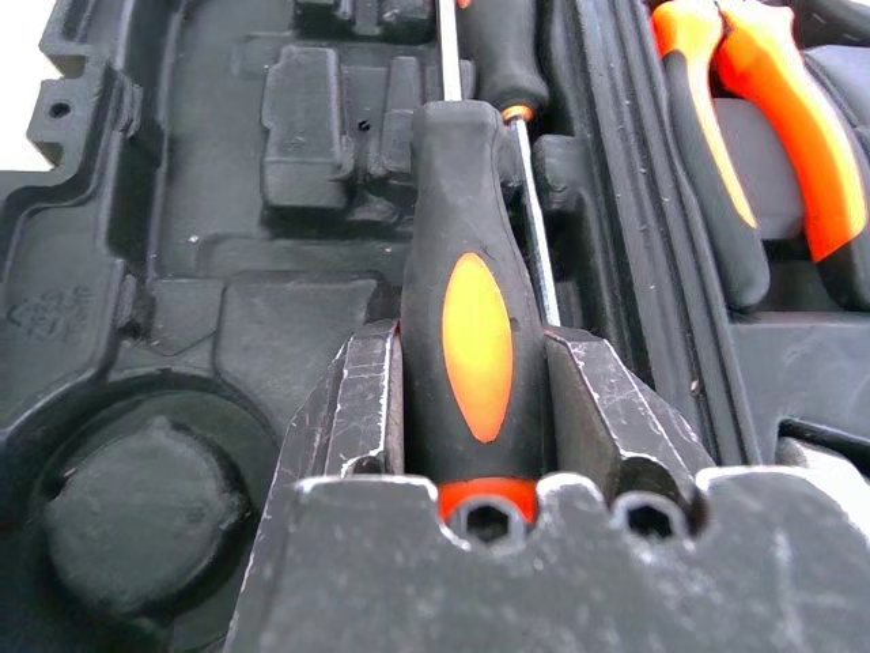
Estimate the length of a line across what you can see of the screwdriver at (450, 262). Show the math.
Physical span: about 1.9 cm
Opposite edges: (408, 264), (522, 259)
Span in the image = sqrt((522 - 408)^2 + (264 - 259)^2) = 114 px
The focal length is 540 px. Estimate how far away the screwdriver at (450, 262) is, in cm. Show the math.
Distance = focal length * physical span / span in the image = 540 * 1.9 / 114 = 9.0 cm
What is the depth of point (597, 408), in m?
0.069
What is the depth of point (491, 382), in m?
0.080
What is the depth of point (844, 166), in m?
0.141
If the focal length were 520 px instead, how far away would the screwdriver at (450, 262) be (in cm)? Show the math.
Distance = focal length * physical span / span in the image = 520 * 1.9 / 114 = 8.7 cm
